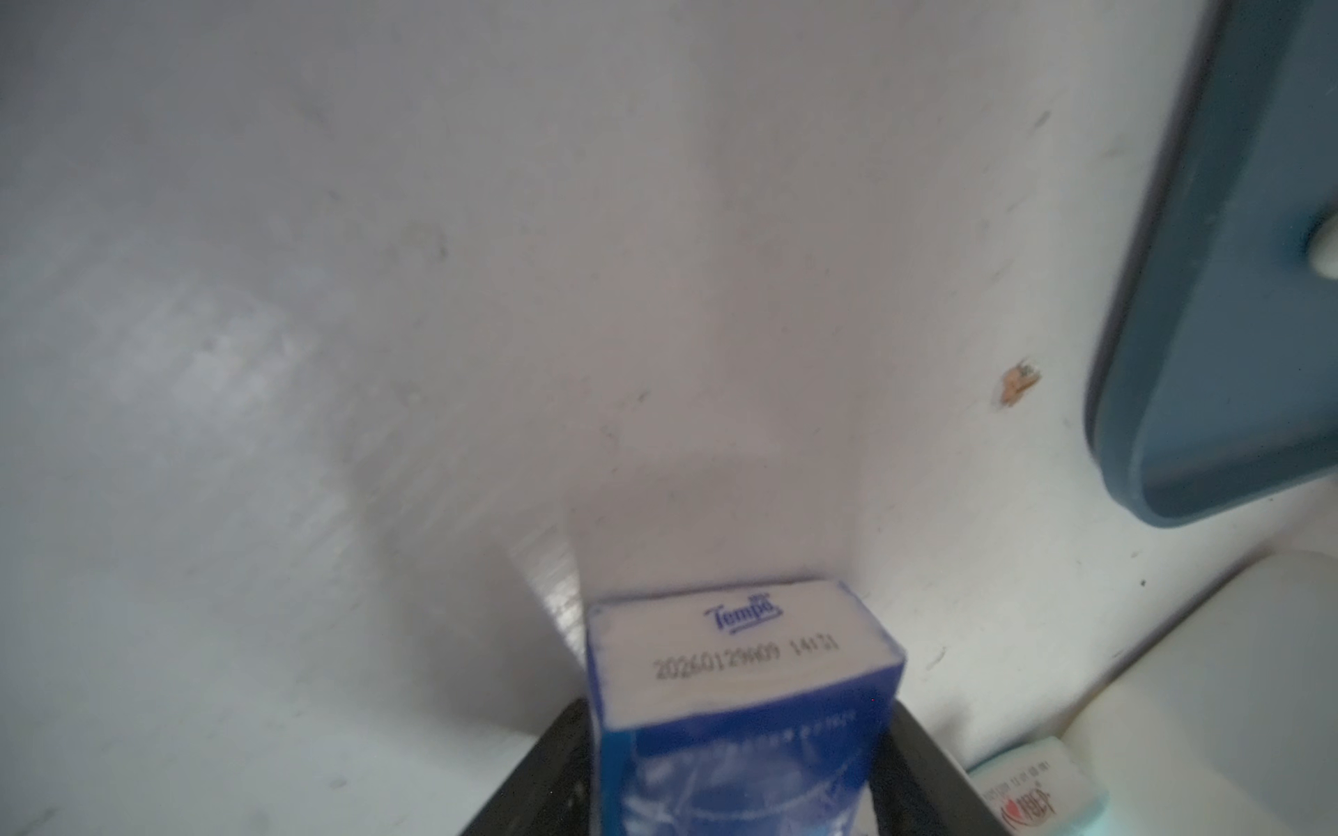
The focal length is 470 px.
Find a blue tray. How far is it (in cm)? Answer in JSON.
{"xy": [1215, 425], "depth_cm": 12.1}
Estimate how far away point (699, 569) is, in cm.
8.9
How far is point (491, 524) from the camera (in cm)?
7.2
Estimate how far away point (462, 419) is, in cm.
6.5
